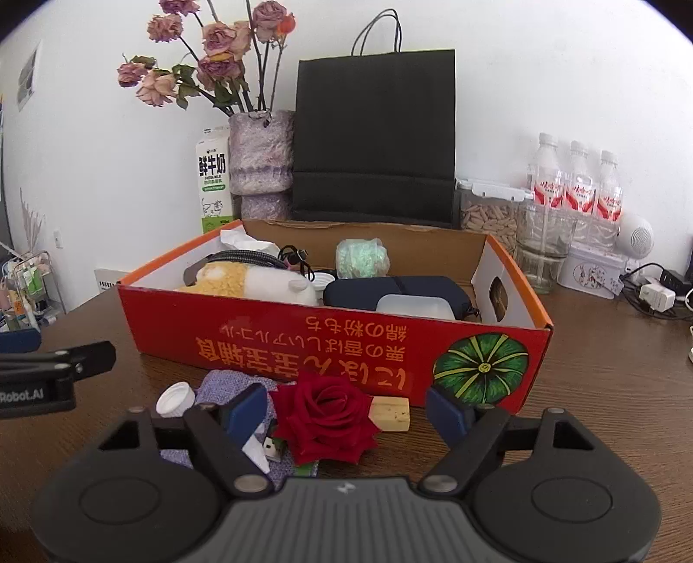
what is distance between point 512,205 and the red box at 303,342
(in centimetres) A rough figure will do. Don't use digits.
thirty-seven centimetres
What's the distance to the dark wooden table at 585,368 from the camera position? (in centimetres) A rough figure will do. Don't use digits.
twenty-three centimetres
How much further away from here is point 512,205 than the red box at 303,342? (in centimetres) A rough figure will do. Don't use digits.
twenty centimetres
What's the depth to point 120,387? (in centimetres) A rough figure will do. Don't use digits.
twenty-one centimetres
